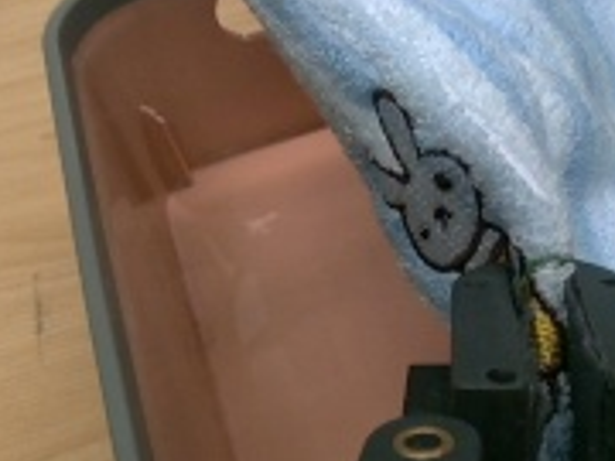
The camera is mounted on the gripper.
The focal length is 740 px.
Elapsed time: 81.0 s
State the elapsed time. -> 81.0 seconds
From the spot at pixel (76, 192), how far is the small grey rabbit seen at (432, 196)? -> About 12.2cm
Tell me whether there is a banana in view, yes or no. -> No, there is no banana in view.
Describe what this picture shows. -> A black gripper holds a light blue cloth with a grey rabbit on it over a pinkish-brown bin with a grey rim, which sits on a wooden surface.
